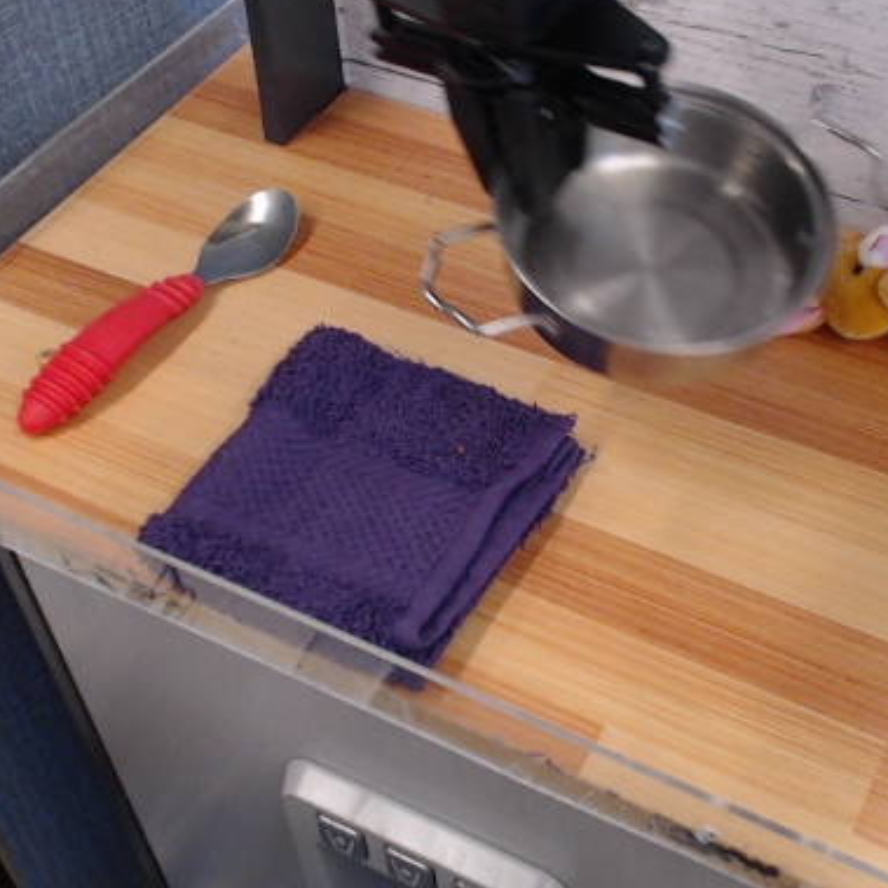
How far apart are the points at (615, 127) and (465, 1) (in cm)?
5.3
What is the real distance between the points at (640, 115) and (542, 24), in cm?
3.6
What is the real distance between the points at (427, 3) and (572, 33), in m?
0.046
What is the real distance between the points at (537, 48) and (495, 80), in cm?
3.2
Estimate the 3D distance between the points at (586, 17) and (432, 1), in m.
0.046
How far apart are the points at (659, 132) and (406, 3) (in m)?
0.082
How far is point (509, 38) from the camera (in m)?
0.382
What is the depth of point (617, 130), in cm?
39.5
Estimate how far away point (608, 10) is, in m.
0.385
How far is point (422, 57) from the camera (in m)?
0.421
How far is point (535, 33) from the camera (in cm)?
38.3
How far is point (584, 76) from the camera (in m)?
0.398
